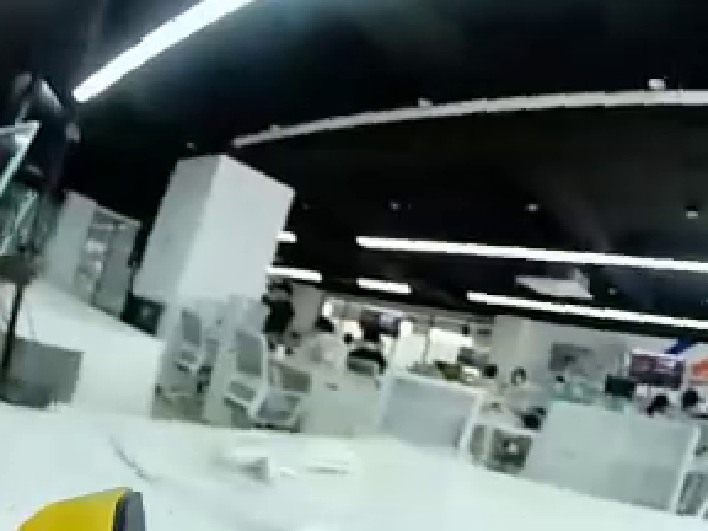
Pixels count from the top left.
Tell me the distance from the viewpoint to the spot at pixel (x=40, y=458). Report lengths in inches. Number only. 18.4
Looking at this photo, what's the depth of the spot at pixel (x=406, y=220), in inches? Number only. 206.5
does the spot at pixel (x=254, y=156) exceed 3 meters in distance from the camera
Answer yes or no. Yes
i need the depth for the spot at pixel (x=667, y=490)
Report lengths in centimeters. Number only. 99.7
